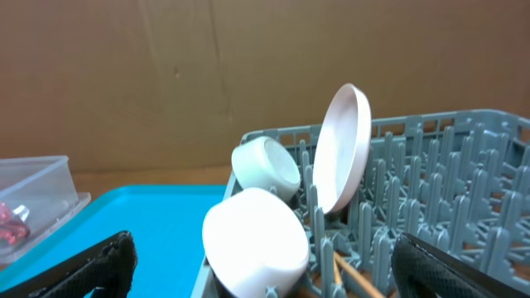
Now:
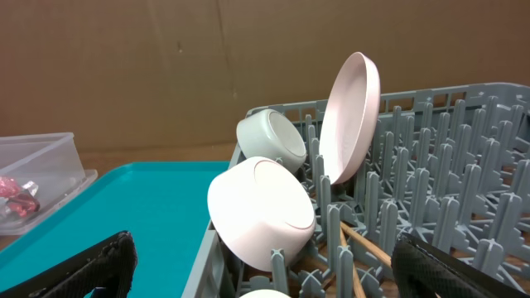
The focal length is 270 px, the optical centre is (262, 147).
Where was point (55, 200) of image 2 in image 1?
[46, 225]
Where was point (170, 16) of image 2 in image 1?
[167, 43]
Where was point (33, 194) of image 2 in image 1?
[23, 220]
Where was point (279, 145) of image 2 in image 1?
[273, 173]
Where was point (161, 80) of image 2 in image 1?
[158, 103]
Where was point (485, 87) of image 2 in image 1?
[472, 114]
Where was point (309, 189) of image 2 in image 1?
[303, 215]
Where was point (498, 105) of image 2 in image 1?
[485, 131]
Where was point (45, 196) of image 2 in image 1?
[36, 221]
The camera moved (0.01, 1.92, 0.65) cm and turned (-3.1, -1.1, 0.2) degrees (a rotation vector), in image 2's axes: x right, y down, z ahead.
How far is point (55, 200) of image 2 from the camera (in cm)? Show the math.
In image 1: (46, 225)
Lens distortion: small
With the camera's turn undone = (46, 225) rotated by (3.1, 1.1, -0.2) degrees = (58, 209)
Disparity in y = 209 - 200 = 9 px, too small to triangulate
Depth ~ 49.1 cm
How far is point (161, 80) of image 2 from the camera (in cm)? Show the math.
In image 1: (158, 103)
Lens distortion: small
With the camera's turn undone = (158, 103) rotated by (3.1, 1.1, -0.2) degrees = (163, 89)
Disparity in y = 89 - 80 = 9 px, too small to triangulate
Depth ~ 61.8 cm
